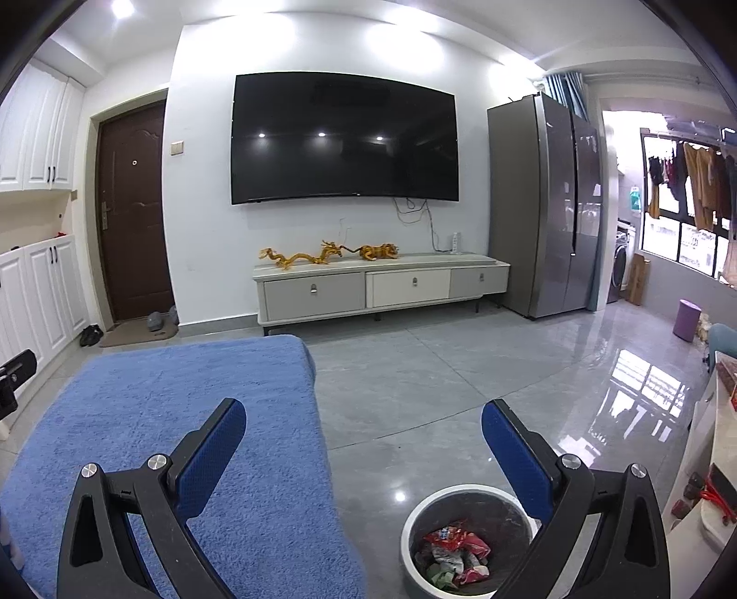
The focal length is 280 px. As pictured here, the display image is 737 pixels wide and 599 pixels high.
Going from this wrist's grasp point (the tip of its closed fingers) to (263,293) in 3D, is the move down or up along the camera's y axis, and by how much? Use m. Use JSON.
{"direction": "up", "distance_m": 0.187}

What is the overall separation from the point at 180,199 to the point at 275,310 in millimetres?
966

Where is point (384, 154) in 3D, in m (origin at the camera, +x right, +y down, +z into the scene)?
(0.135, -1.085, 1.616)

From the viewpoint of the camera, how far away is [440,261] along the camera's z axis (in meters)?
1.82

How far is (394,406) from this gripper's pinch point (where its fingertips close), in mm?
1015

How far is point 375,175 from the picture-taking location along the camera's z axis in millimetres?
1655

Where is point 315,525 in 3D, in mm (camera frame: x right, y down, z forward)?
(-46, 196, 217)

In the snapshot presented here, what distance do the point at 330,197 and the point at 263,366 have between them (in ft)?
4.84

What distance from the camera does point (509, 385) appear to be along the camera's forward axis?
118.9cm

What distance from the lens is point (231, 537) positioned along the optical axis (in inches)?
7.54

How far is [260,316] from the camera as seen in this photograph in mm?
1540

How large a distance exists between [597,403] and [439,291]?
1233 mm

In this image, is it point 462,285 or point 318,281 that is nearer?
point 318,281

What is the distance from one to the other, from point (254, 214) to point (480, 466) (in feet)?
5.68

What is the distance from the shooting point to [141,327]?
71.55 inches

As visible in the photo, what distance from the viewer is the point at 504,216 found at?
6.411 feet

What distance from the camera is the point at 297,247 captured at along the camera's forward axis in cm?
173.1

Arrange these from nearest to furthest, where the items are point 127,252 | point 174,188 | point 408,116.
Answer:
1. point 174,188
2. point 408,116
3. point 127,252

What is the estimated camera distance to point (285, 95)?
4.158 feet

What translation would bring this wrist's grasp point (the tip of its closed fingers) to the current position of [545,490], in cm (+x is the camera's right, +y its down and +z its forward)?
(5.1, 1.3, -7.1)

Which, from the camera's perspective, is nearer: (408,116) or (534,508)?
(534,508)

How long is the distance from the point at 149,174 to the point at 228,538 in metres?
2.64

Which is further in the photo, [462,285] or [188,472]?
[462,285]

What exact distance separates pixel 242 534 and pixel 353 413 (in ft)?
2.87

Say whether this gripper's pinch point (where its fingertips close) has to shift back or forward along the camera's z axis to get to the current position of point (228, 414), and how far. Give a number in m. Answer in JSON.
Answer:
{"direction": "back", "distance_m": 0.034}

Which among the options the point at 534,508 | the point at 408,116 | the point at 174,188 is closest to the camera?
the point at 534,508

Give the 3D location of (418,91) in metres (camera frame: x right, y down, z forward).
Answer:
(0.388, -1.626, 1.483)
